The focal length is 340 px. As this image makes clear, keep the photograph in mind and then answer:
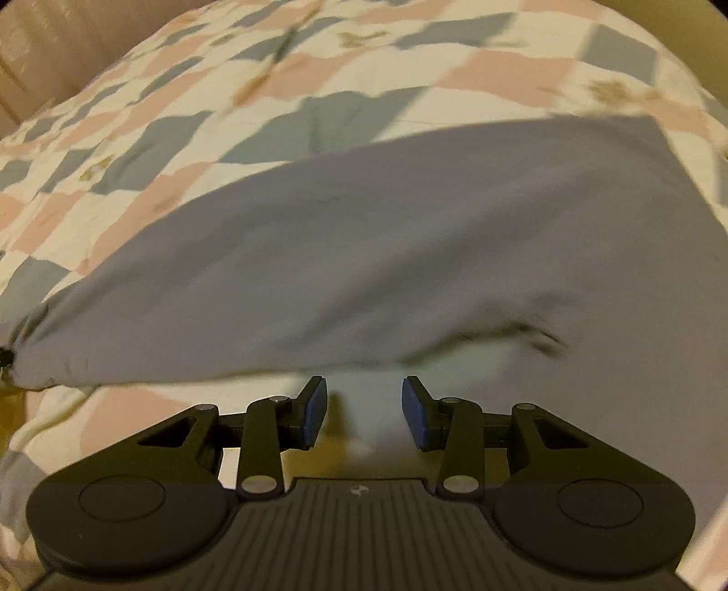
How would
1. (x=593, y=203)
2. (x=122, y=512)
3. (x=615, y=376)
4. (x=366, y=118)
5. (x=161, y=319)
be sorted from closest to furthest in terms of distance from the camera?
(x=122, y=512)
(x=615, y=376)
(x=593, y=203)
(x=161, y=319)
(x=366, y=118)

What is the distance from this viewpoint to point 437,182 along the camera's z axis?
0.774 ft

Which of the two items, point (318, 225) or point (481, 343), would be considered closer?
point (481, 343)

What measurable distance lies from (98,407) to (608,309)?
38.0 cm

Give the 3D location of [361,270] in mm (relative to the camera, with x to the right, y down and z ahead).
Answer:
(0, -25, 211)

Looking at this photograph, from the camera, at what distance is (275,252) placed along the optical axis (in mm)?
235

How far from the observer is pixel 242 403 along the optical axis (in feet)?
0.646

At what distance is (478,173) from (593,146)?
0.485ft

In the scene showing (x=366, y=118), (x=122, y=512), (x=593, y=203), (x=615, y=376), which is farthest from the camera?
(x=366, y=118)

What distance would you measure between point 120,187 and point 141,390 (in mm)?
284

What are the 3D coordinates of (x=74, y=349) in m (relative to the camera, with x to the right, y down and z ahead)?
(-0.282, 0.039, 0.247)

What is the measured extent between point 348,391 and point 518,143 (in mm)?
246

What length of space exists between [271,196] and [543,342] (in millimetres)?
221

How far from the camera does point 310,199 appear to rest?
0.249 metres

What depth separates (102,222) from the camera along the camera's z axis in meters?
0.318

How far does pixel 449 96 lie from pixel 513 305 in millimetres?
248

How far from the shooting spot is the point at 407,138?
0.268 metres

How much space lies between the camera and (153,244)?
10.30 inches

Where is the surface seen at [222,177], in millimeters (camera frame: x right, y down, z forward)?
(-127, -121, 278)

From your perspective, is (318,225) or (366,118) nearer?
(318,225)

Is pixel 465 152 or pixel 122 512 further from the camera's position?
pixel 465 152

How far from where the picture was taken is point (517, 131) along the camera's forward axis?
25.9cm

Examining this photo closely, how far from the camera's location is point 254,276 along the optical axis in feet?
0.757
